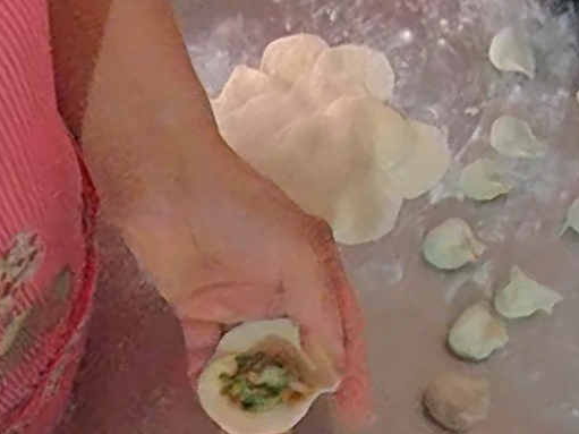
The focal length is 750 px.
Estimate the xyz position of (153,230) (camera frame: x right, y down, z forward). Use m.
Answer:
(-0.058, 0.006, 0.329)

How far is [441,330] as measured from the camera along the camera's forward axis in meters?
0.508

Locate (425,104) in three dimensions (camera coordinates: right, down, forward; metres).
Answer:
(0.107, -0.088, 0.577)

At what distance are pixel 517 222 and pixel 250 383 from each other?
0.272 meters

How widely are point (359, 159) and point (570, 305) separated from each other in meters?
0.183

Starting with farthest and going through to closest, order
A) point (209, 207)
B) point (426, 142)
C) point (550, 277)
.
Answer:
point (426, 142)
point (550, 277)
point (209, 207)

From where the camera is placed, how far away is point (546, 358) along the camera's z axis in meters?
0.489

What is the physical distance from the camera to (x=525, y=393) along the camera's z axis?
0.487 metres

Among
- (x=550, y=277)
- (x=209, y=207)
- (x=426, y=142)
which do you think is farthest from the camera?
(x=426, y=142)

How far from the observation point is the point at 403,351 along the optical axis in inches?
20.53

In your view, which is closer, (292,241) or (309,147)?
(292,241)

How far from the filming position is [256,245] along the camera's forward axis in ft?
1.048

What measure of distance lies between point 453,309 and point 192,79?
0.861 ft

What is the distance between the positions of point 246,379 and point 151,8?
17.4 cm

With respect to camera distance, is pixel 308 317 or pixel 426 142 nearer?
pixel 308 317

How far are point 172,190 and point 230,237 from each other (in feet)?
0.103

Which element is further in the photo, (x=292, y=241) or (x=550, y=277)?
(x=550, y=277)

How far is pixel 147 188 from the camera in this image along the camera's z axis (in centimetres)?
32.3

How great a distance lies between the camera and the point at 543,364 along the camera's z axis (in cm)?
48.8

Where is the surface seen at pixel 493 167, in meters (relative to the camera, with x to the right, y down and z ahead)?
(0.150, -0.037, 0.536)

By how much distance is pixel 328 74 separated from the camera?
584 millimetres

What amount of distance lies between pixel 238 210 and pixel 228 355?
0.077 metres

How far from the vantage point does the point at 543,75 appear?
0.578 meters
